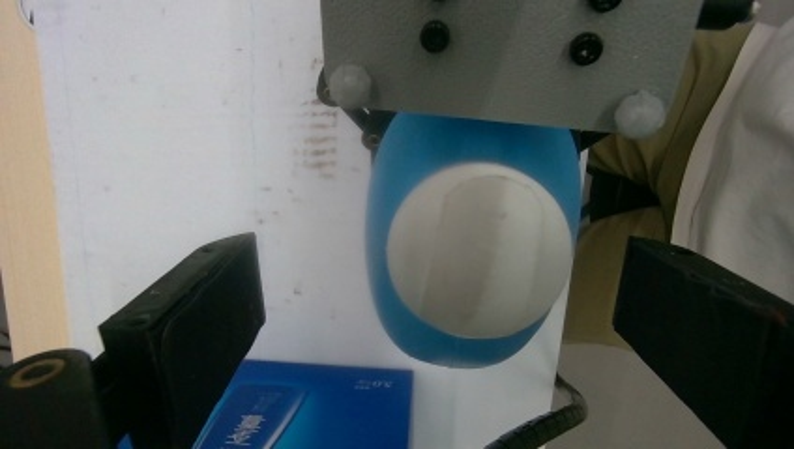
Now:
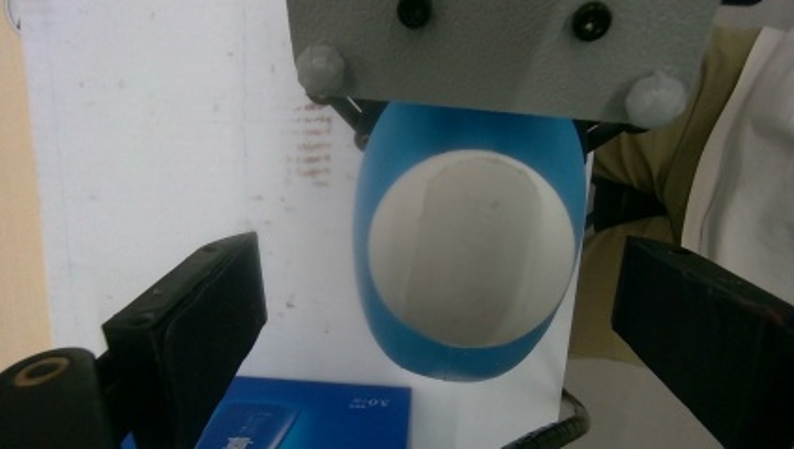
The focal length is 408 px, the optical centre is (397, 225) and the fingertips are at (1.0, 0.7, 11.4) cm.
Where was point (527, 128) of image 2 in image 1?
[530, 139]
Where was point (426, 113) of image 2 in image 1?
[438, 123]
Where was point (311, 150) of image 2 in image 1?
[318, 143]
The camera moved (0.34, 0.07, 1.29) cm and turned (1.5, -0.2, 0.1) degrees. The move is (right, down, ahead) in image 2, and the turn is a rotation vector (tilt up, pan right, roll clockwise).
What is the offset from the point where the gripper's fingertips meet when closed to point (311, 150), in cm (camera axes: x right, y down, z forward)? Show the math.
Match in image 1: (318, 143)
Lens distortion: small
With the camera's turn undone = (318, 143) rotated by (-1.5, 0.2, -0.1) degrees = (320, 154)
Disparity in x = 320 - 311 = 9 px, too small to triangulate
Estimated depth ≈ 35.6 cm
Right of the camera = (x - centre x) * depth / focal length = (311 - 397) * 35.6 / 408 = -7.5 cm
Down from the camera = (y - centre y) * depth / focal length = (150 - 225) * 35.6 / 408 = -6.5 cm
From the fingertips = (right, down, depth) - fingertips = (-7.5, -6.5, 35.6) - (1.0, 0.7, 11.4) = (-8.5, -7.2, 24.2) cm
Between the fingers? no
